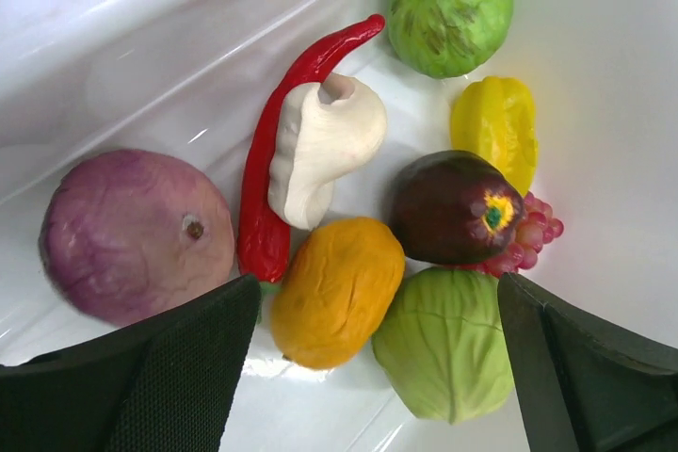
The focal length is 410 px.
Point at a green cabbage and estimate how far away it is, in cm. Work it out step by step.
Position in the image: (440, 352)
Endpoints: (428, 269), (452, 423)
Size in pixels = sqrt((452 - 428)**2 + (423 - 269)**2) = 156 px
Actual size ~ 9.1 cm
Depth = focal length * actual size / size in pixels = 410 * 9.1 / 156 = 23.9 cm
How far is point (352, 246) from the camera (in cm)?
21.1
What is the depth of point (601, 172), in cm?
30.4
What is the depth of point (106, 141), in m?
0.184
